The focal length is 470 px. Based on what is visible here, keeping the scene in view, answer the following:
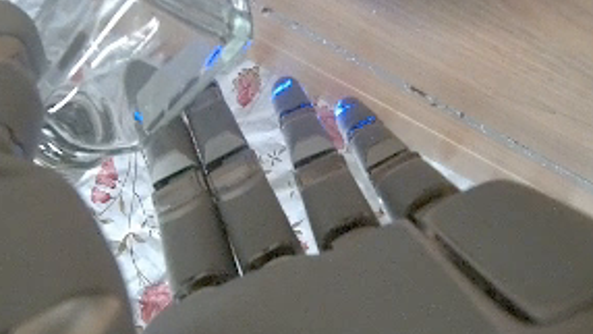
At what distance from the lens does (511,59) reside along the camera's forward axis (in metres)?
0.19

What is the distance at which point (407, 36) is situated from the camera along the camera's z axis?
222mm

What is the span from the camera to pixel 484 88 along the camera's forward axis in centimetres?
23.7

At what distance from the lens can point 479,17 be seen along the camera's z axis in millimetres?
169

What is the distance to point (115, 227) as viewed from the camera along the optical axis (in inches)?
21.63

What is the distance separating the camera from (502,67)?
0.20 meters

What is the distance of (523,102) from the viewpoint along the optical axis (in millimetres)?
230
